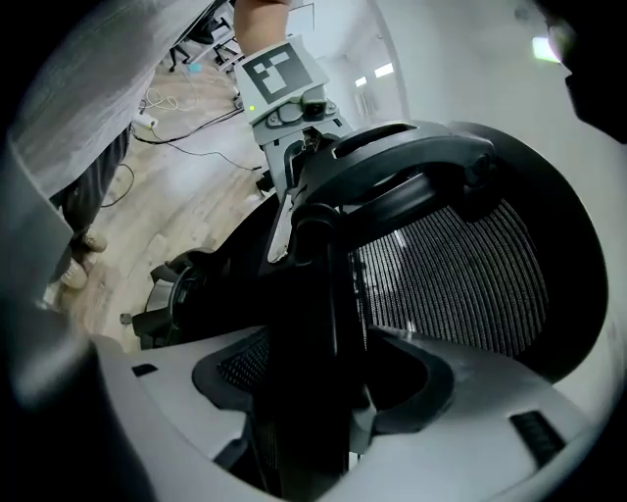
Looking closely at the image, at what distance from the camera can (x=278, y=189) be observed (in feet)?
0.615

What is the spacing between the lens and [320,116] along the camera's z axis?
149 mm

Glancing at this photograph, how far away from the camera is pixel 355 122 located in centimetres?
532.8

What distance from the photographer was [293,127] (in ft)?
0.513

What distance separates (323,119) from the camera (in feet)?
0.500

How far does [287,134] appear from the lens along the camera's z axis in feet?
0.529

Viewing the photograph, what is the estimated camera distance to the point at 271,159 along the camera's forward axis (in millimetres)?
174

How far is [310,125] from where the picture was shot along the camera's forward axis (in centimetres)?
15.5

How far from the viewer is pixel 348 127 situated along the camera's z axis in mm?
156

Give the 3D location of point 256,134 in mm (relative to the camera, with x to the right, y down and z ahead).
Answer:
(-77, -153, 159)
